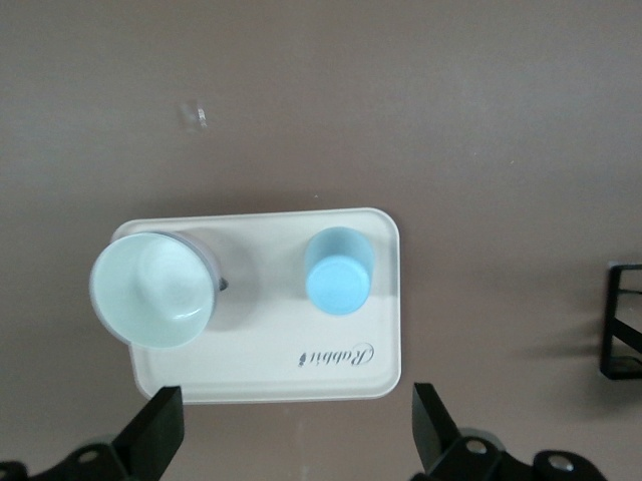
### What depth does the camera see the white bowl seen at (152, 291) at? Give it in inches. Round it.
approx. 16 in

### Please report the distance between the lens and the point at (486, 370). Give it in inches. Round it.
approx. 18 in

### Which is further into the scene, the point at (408, 267) or the point at (47, 440)?
the point at (47, 440)

### Along the viewing direction, how far away is the point at (616, 377)? Give it in inches. Round it.
approx. 17 in

### Find the real distance, not the image one, between the white bowl seen at (152, 291) and the point at (526, 394). Give it in inches. Round it.
approx. 17 in

### Estimate depth: the tray seen at (271, 366). Give it in inches. Round it.
approx. 18 in

### Can you estimate how far the tray seen at (271, 366) is from the point at (47, 440)? Give it in inches. Round it.
approx. 12 in

### What's the camera's distance to the point at (526, 394)? Give it in inches. Round it.
approx. 18 in

